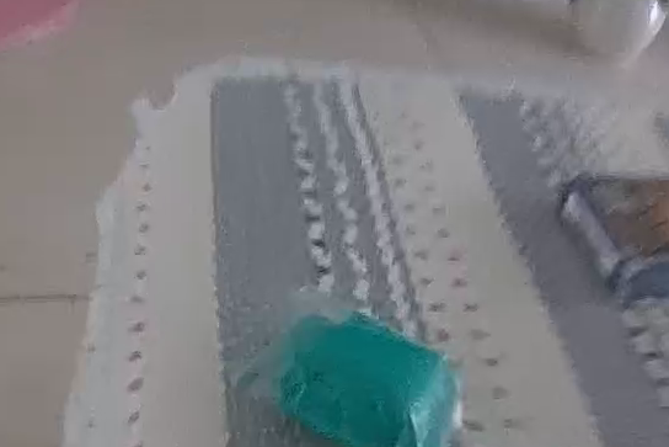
Q1. For grasp planning: is the width of the crumpled teal wrapper more than 20 mm?
A1. yep

Q2. On the screen, which way vertically is the flat colourful packet from the crumpled teal wrapper? Up or down?
A2. up

Q3. Tell me whether the flat colourful packet is left or right of the crumpled teal wrapper in the image.
A3. right

